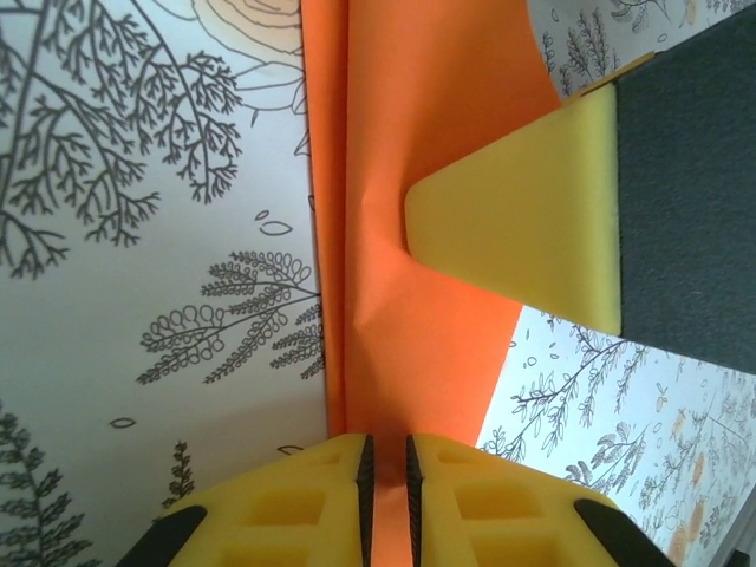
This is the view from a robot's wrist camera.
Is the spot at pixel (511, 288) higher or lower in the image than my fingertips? higher
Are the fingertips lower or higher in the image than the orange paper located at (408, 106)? lower
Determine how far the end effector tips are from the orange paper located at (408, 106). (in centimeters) 6.9 centimeters
